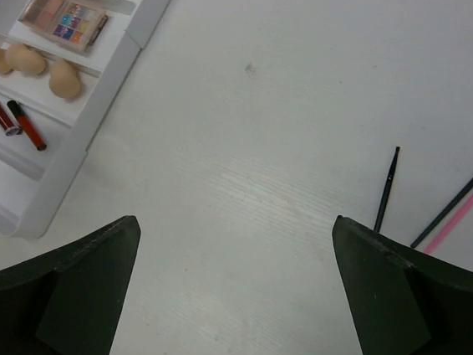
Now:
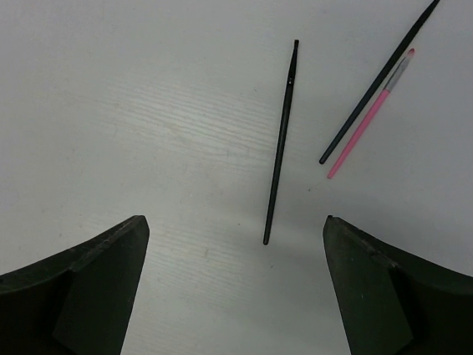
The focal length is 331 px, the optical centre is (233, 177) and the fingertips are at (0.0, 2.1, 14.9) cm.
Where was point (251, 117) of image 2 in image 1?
[353, 201]
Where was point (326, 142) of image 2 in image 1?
[418, 231]
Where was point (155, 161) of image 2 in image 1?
[271, 224]
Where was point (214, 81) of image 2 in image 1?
[327, 169]
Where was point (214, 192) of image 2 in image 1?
[316, 258]
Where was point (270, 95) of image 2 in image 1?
[371, 185]
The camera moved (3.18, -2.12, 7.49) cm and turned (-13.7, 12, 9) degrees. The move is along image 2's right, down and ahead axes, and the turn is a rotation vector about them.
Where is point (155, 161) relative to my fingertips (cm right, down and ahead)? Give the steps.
Same point in image 1: (271, 224)
Lens distortion: small
Without the rotation = (271, 224) rotated by (13.7, -12, -9) degrees = (202, 143)
Disparity in x = 202 − 155 = 47 px
Pixels from centre = 202 − 233 = -31 px
Depth = (focal length × move right − pixels from centre × move ahead) ÷ disparity = (331 × 3.18 − (-31) × 7.49) ÷ 47 = (1052.58 − (-232.19)) ÷ 47 = 1284.77 ÷ 47 = 27.3 cm
Right of the camera = (x − centre x) × depth ÷ focal length = (155 − 233) × 27.3 ÷ 331 = -6.4 cm
Down from the camera = (y − centre y) × depth ÷ focal length = (161 − 177) × 27.3 ÷ 331 = -1.3 cm
From the fingertips = (right, down, depth) − fingertips = (-6.4, -1.3, 27.3) − (0.0, 2.1, 14.9) = (-6.4, -3.4, 12.4) cm
Between the fingers? no
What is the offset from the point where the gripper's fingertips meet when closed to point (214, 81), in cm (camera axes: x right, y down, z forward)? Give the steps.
Same point in image 1: (327, 169)
Lens distortion: small
Without the rotation = (327, 169) rotated by (13.7, -12, -9) degrees = (249, 80)
Disparity in x = 249 − 214 = 35 px
Pixels from centre = 249 − 233 = 16 px
Depth = (focal length × move right − pixels from centre × move ahead) ÷ disparity = (331 × 3.18 − 16 × 7.49) ÷ 35 = (1052.58 − 119.84) ÷ 35 = 932.74 ÷ 35 = 26.6 cm
Right of the camera = (x − centre x) × depth ÷ focal length = (214 − 233) × 26.6 ÷ 331 = -1.5 cm
Down from the camera = (y − centre y) × depth ÷ focal length = (81 − 177) × 26.6 ÷ 331 = -7.7 cm
From the fingertips = (right, down, depth) − fingertips = (-1.5, -7.7, 26.6) − (0.0, 2.1, 14.9) = (-1.5, -9.8, 11.7) cm
Between the fingers? no
